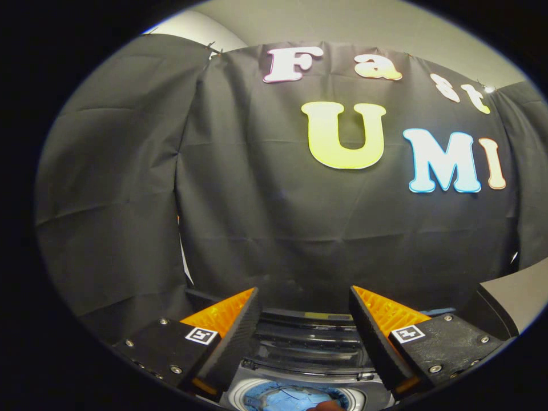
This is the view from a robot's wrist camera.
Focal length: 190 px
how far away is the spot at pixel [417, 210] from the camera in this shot 53.7 centimetres.
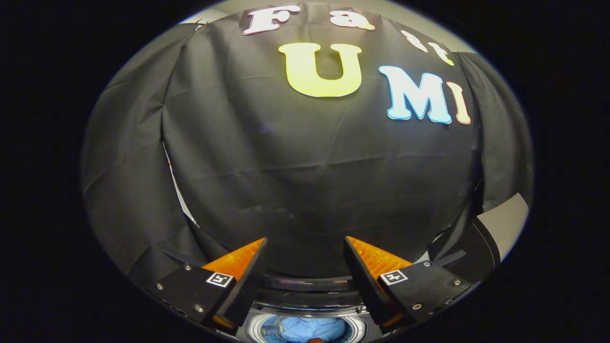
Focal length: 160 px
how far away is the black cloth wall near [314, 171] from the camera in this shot 56.5 centimetres.
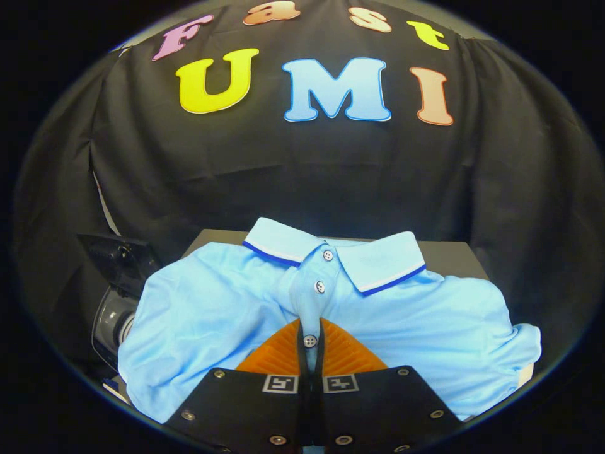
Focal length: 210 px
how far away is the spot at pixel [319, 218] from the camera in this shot 78.3 centimetres.
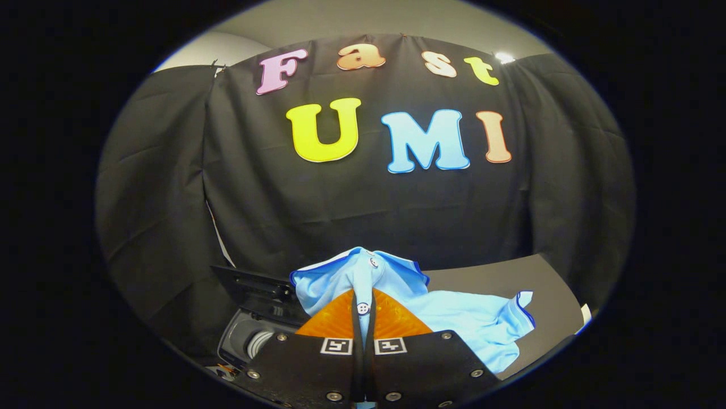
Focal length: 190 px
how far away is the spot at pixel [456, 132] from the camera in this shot 65.6 centimetres.
